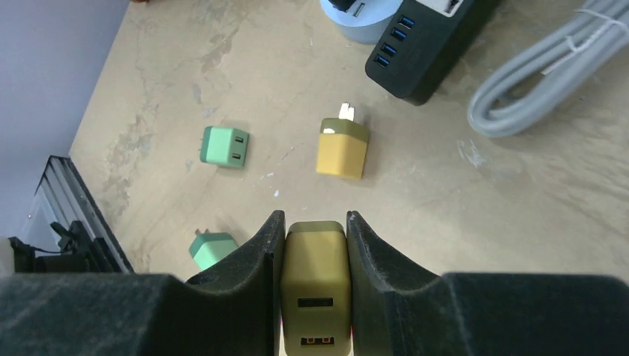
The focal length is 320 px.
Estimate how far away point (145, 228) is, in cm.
44.6
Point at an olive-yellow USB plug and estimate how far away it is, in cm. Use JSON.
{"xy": [314, 271], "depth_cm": 10.7}
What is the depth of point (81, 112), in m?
0.62
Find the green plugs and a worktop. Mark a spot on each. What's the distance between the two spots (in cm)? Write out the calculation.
Green plugs: pixel (225, 146), depth ≈ 33.8 cm
Worktop: pixel (445, 215), depth ≈ 23.9 cm
Offset across the image ≈ 20.3 cm
Depth offset = 33.8 - 23.9 = 9.9 cm
Distance = sqrt(offset across the image^2 + depth offset^2) = sqrt(20.3^2 + 9.9^2) = 22.6 cm
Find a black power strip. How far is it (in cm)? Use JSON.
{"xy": [426, 48], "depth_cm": 22.2}
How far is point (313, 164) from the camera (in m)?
0.31
